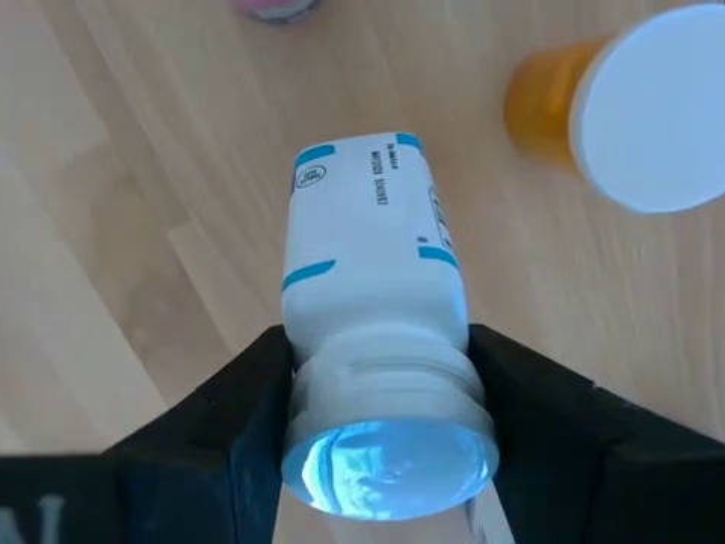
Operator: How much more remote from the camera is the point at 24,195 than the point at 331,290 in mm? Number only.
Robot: 125
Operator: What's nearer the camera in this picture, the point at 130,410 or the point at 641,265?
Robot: point at 641,265
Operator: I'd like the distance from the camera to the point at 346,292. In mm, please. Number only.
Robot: 94
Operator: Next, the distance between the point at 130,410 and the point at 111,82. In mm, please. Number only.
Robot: 170
